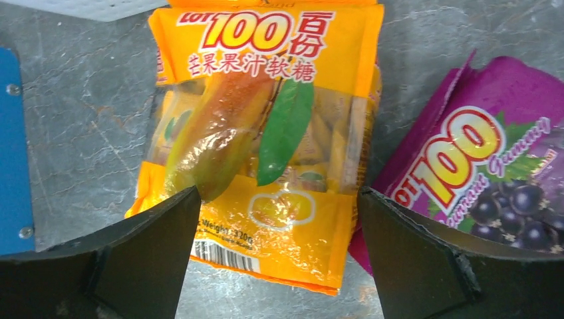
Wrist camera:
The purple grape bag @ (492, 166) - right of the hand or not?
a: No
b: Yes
b
